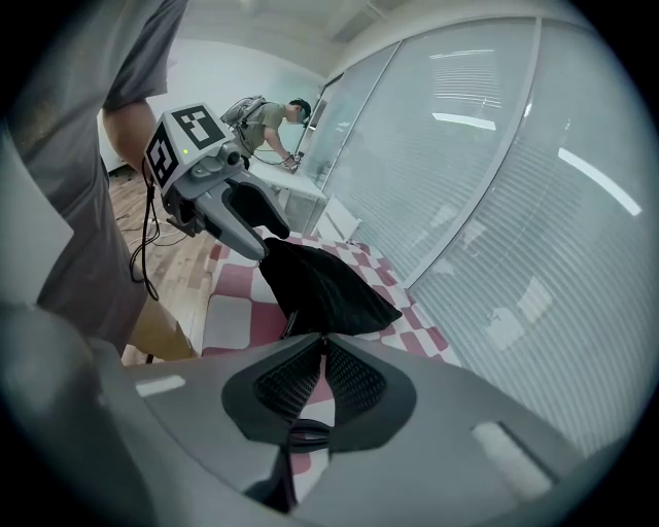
- the camera and pixel <450, 134> more than 0.9 m apart?
- nope
- Can you measure pixel <450, 134> to pixel <302, 180>?
- They're about 1.207 m apart.
- Based on this photo, what's the distance between pixel <303, 221> and pixel <184, 303>?
- Approximately 1.264 m.
- From the camera, how far is pixel <302, 180>?
- Depth: 1.357 m.
- How far is pixel <380, 253> from me, looking through this camera?
- Approximately 0.687 m.
- How much distance separates the camera from pixel <184, 303>?
- It's about 0.778 m away.
- How far from the camera would you say pixel <242, 284> is?
- That's 0.276 m.
- Pixel <188, 267> — depth?
- 0.973 m, roughly.
